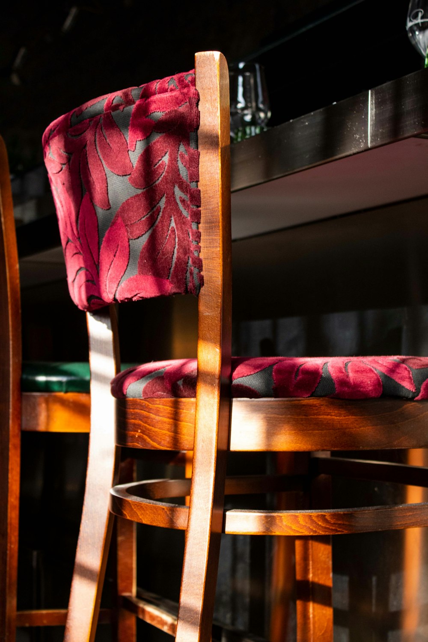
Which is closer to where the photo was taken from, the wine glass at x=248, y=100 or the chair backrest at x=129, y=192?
The chair backrest
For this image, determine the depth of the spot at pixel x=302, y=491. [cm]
181.7 cm
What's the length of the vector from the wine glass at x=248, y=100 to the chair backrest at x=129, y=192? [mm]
934 mm
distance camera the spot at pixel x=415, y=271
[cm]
185.2 cm
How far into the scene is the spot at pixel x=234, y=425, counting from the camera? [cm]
138.6 cm
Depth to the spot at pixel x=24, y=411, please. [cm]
186.5 cm
